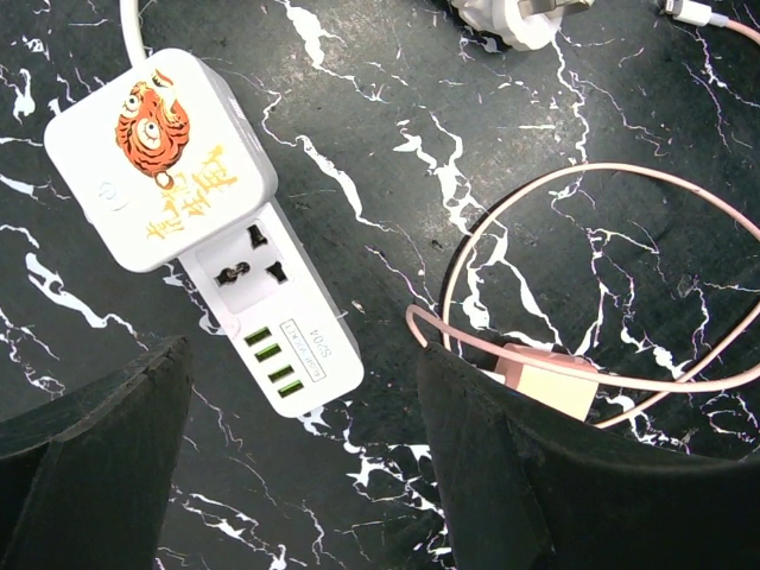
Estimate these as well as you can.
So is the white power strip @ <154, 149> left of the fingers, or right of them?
left
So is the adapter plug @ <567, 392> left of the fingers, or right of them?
right
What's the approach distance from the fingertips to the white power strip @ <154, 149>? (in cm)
5.3 centimetres forward.
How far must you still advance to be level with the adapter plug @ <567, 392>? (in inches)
The adapter plug @ <567, 392>: 1.7 inches.
